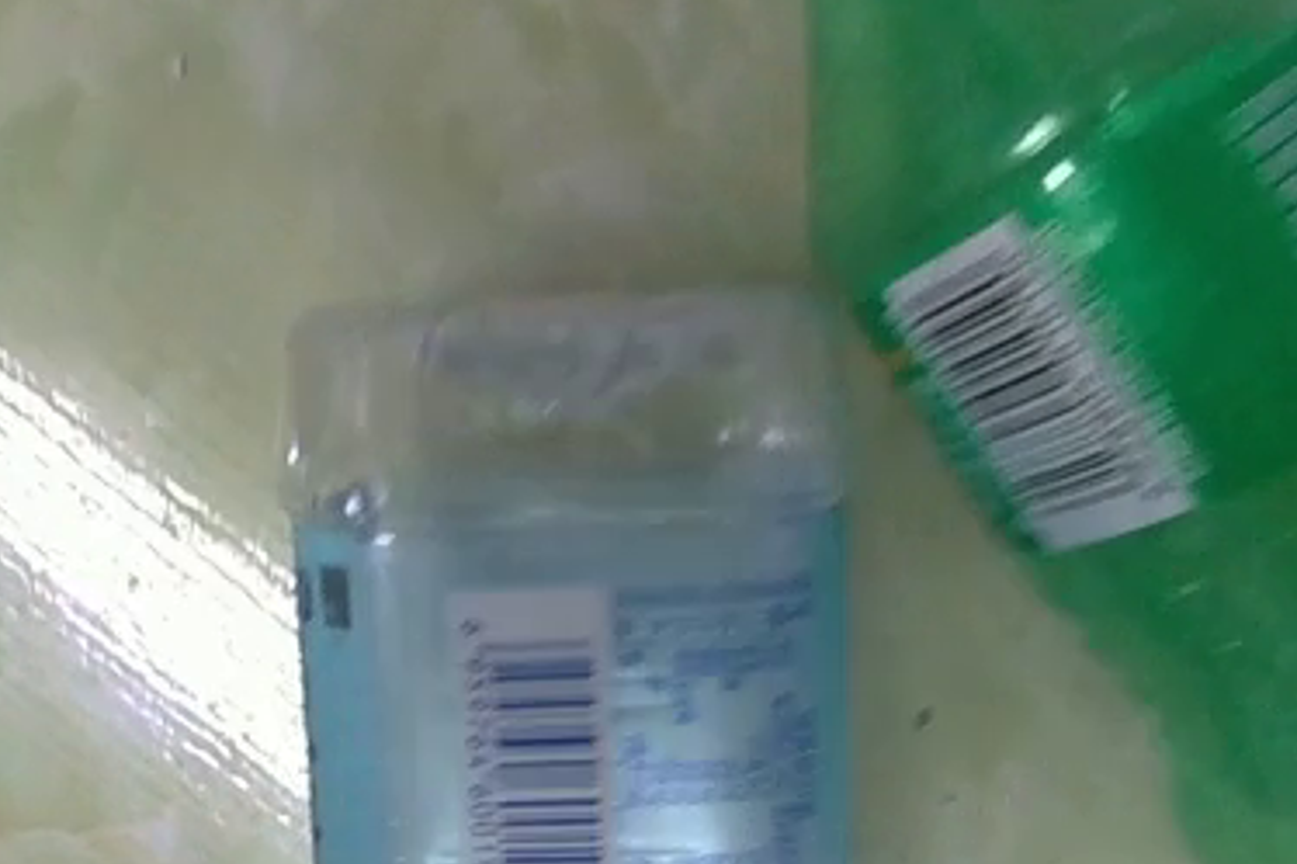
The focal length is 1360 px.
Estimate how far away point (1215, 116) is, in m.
0.112
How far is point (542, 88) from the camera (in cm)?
17.3
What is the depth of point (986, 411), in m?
0.131
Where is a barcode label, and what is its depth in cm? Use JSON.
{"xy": [1080, 449], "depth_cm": 12.6}
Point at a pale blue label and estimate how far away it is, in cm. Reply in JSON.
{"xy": [584, 813], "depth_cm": 12.6}
